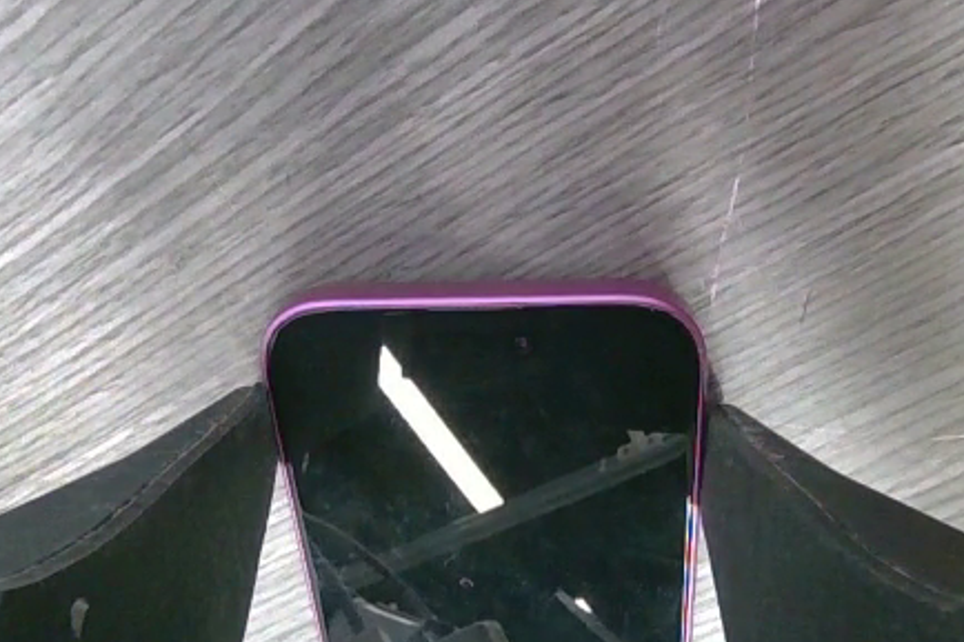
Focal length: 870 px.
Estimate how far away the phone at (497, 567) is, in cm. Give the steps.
Actual size ≈ 7.0 cm
Opposite edges: (307, 567), (691, 567)
Apparent size = 691 - 307 = 384 px
Distance from the camera = focal length * actual size / apparent size = 870 * 7.0 / 384 = 15.9 cm
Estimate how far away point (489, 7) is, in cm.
12.4
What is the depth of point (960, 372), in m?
0.144
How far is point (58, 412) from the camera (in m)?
0.158
